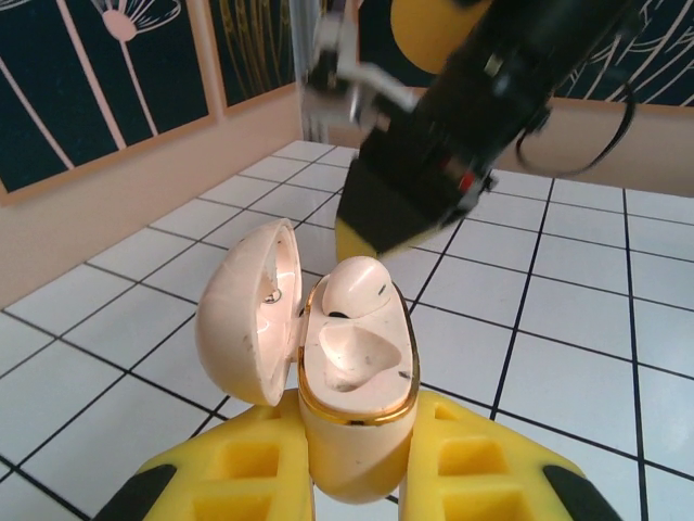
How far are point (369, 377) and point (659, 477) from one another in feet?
1.055

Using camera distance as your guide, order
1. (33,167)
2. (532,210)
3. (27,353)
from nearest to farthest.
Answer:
1. (27,353)
2. (33,167)
3. (532,210)

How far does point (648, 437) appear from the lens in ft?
1.022

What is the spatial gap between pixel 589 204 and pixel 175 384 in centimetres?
58.8

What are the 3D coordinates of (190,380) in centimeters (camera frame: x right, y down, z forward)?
(-13.5, 10.2, 37.2)

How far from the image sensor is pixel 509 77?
21.0cm

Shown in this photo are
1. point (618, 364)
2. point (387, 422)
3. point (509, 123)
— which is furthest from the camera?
point (618, 364)

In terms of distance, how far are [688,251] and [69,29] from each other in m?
0.749

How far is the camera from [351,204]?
0.244m

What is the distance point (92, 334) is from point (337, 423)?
0.437 m

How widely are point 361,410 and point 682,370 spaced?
0.415 m

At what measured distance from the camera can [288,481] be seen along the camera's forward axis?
6.0 centimetres

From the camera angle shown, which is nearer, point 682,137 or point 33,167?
point 33,167

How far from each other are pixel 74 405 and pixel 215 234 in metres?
0.279

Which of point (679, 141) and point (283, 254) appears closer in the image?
point (283, 254)

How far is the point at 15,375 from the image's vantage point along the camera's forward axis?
38.3cm

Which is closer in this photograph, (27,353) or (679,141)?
(27,353)

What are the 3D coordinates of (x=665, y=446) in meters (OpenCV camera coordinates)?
(0.230, 0.132, 0.306)

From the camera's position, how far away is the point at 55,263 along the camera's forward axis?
50.1 cm

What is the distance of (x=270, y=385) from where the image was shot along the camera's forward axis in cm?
7.1

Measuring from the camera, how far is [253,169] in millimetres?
763

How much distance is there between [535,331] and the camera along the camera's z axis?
1.335 feet

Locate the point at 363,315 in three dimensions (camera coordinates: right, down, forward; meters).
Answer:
(0.004, 0.011, 0.088)
